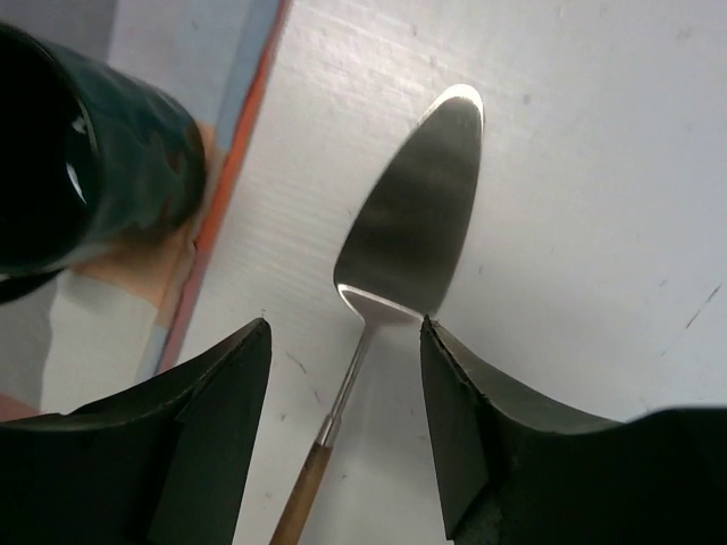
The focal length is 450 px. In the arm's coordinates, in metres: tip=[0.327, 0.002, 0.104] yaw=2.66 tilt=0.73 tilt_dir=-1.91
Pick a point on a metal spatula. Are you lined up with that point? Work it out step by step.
Metal spatula: pixel (400, 252)
Going straight down, the gripper lands at: (373, 282)
Gap right in the image ≈ 0.014 m
Gap up in the image ≈ 0.016 m
Image right, in the arm's axes = (cos(yaw), sin(yaw)) = (cos(2.66), sin(2.66)) = (-0.886, 0.463)
Image up, in the arm's axes = (-sin(yaw), cos(yaw)) = (-0.463, -0.886)
Move = gap right × image right + gap up × image up = 0.014 × (-0.886, 0.463) + 0.016 × (-0.463, -0.886) = (-0.020, -0.008) m
Target = tip + move = (0.327, 0.002) + (-0.020, -0.008) = (0.307, -0.006) m
Length of the move = √((-0.020)² + (-0.008)²) = 0.022 m
Lined up (within 0.02 m)? 0.022 ≥ 0.02, so no
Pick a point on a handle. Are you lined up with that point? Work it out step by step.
Handle: pixel (293, 517)
Going straight down, the gripper lands at: (373, 282)
Gap right in the image ≈ -0.034 m
Gap up in the image ≈ -0.112 m
Image right, in the arm's axes = (cos(yaw), sin(yaw)) = (cos(2.66), sin(2.66)) = (-0.886, 0.463)
Image up, in the arm's axes = (-sin(yaw), cos(yaw)) = (-0.463, -0.886)
Move = gap right × image right + gap up × image up = -0.034 × (-0.886, 0.463) + (-0.112) × (-0.463, -0.886) = (0.082, 0.083) m
Target = tip + move = (0.327, 0.002) + (0.082, 0.083) = (0.409, 0.085) m
Length of the move = √(0.082² + 0.083²) = 0.117 m
Lined up (within 0.02 m)? 0.117 ≥ 0.02, so no
